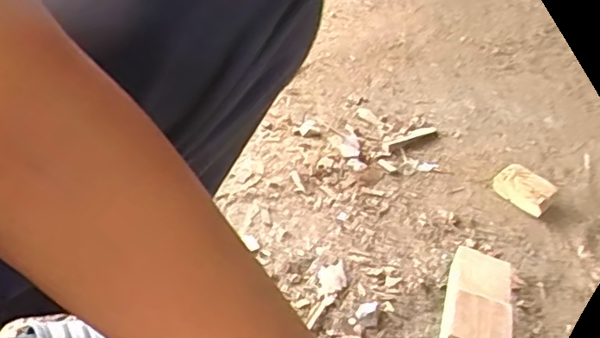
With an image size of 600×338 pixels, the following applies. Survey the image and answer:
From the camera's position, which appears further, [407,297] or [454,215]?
[454,215]

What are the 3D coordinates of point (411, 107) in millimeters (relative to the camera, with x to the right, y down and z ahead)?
(162, -90, 848)

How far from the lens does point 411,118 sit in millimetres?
827

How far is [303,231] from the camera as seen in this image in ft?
2.114

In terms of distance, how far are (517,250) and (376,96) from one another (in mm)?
313

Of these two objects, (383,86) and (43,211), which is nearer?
(43,211)

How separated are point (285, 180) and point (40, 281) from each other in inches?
19.39

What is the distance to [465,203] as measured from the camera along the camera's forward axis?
70.8 cm

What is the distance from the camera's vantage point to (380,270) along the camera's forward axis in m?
0.617

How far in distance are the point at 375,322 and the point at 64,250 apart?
0.421 m

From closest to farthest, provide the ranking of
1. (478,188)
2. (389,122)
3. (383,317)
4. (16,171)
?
(16,171) → (383,317) → (478,188) → (389,122)

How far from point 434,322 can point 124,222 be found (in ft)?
1.492

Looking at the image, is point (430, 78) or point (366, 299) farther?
point (430, 78)

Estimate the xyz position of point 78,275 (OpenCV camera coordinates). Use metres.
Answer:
(-0.076, 0.036, 0.199)

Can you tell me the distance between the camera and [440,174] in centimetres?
73.9

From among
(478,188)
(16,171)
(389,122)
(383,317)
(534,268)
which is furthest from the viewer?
(389,122)

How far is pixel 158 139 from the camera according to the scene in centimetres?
20.6

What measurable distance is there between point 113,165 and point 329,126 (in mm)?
608

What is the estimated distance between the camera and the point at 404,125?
0.810 metres

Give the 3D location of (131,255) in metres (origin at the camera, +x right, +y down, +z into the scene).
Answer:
(-0.058, 0.030, 0.201)

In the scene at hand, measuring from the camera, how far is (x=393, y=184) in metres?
0.709

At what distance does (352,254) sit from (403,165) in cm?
16.4

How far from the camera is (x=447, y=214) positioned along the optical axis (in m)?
0.691
